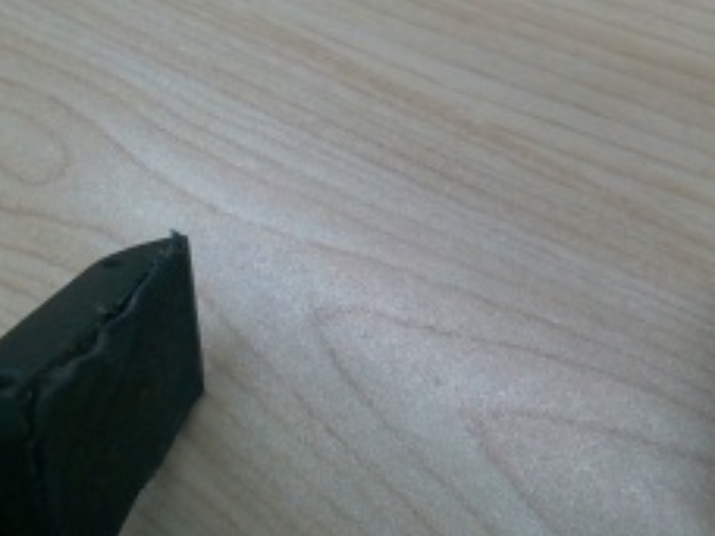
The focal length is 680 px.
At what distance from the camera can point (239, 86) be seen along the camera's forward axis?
4.99 inches

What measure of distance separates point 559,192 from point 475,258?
1.9 centimetres

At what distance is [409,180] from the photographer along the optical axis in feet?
0.38

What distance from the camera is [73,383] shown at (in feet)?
0.21

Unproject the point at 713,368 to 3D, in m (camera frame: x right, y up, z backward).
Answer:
(0.052, -0.015, -0.096)

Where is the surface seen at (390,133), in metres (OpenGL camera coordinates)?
(0.006, 0.024, -0.119)

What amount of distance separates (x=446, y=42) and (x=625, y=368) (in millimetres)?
68

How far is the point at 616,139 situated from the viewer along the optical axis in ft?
0.37

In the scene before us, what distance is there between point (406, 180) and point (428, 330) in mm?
27

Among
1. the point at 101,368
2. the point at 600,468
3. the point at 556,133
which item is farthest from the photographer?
the point at 556,133

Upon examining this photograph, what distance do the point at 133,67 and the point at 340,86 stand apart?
4.0cm

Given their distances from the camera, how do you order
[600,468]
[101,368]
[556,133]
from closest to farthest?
[101,368]
[600,468]
[556,133]

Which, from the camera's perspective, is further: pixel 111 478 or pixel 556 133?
pixel 556 133

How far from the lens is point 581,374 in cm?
9.8

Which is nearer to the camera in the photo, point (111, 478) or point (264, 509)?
point (111, 478)

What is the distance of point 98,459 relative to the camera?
68 millimetres

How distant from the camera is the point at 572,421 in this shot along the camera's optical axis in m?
0.10

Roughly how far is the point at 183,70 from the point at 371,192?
0.04 m

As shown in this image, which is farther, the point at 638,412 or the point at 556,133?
the point at 556,133

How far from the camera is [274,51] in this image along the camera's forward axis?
0.13m

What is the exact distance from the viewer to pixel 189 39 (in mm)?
133

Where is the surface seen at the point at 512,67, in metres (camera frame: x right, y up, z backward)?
(0.029, 0.037, -0.122)

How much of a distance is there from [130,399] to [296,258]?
0.139 feet
